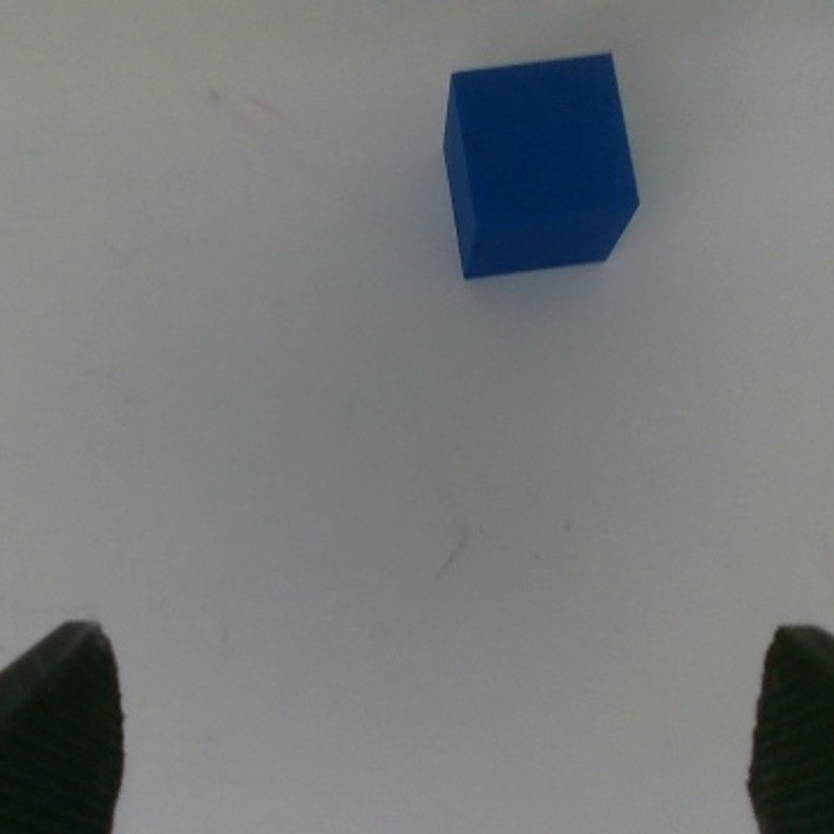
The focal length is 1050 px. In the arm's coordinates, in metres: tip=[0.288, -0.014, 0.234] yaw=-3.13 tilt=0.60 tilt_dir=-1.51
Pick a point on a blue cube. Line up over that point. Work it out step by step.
Blue cube: at (540, 177)
Spot straight below the gripper: (431, 681)
Error right in the picture ≈ 0.033 m
Error up in the picture ≈ 0.148 m
Picture right, in the arm's axes = (cos(yaw), sin(yaw)) = (cos(-3.13), sin(-3.13)) = (-1.000, -0.012)
Picture up, in the arm's axes = (-sin(yaw), cos(yaw)) = (0.012, -1.000)
Move = error right * picture right + error up * picture up = 0.033 * (-1.000, -0.012) + 0.148 * (0.012, -1.000) = (-0.031, -0.148) m
Goal = tip + move = (0.288, -0.014) + (-0.031, -0.148) = (0.257, -0.162) m
Length of the move = sqrt((-0.031)^2 + (-0.148)^2) = 0.151 m
Lined up already (within 0.02 m)? 0.151 >= 0.02, so no
